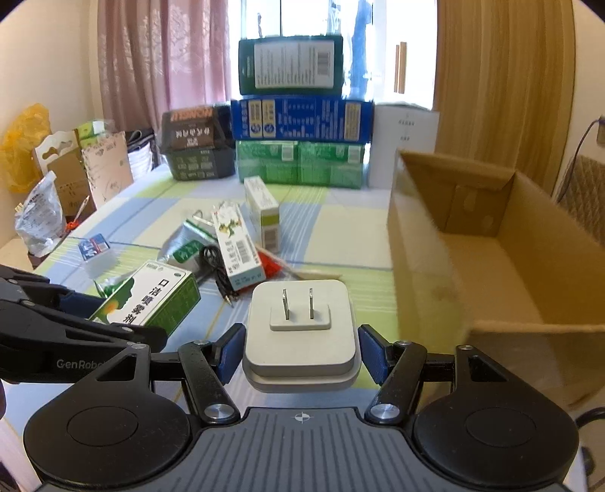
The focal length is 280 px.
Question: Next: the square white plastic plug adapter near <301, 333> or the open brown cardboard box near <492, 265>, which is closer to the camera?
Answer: The square white plastic plug adapter.

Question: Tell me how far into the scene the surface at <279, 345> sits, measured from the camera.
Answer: 121 mm.

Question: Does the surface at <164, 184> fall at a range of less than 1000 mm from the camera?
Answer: Yep.

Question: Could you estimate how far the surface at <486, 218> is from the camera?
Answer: 380 mm.

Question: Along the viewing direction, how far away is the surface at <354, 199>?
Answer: 503 mm.

